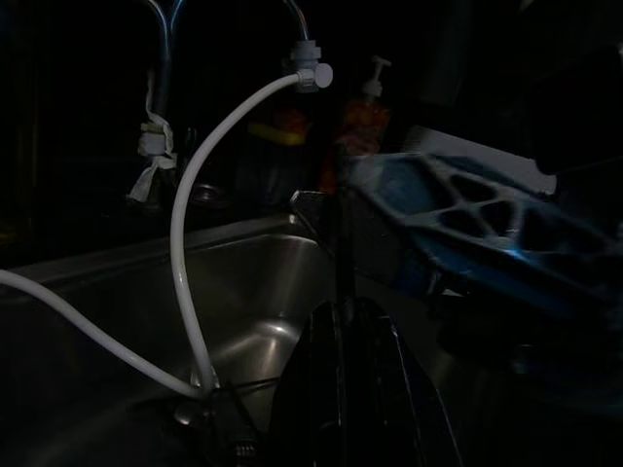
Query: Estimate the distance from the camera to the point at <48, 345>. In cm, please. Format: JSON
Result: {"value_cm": 37.0}
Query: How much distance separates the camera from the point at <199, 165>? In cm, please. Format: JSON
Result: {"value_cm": 37.1}
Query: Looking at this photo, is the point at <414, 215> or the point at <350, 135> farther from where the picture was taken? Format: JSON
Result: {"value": "point at <350, 135>"}
